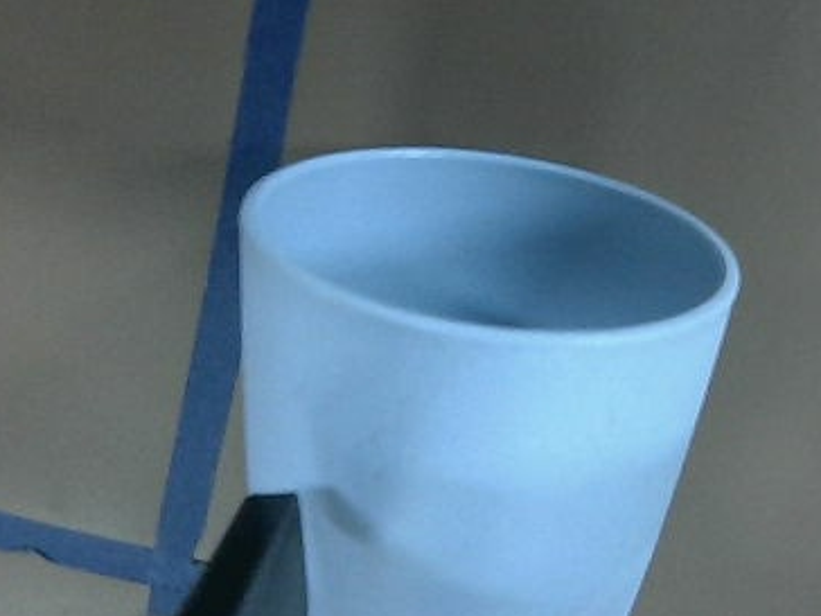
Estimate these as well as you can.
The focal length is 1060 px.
- tool-frame planar end effector move to the cup at 481,330: 1.8 cm left and 3.4 cm up.
